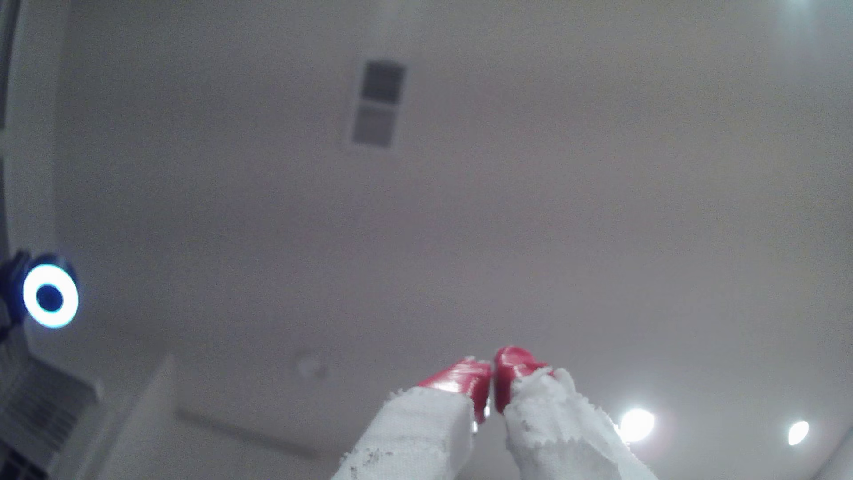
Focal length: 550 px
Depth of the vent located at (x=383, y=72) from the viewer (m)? Approx. 1.674m
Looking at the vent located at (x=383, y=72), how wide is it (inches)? Approx. 5.5in
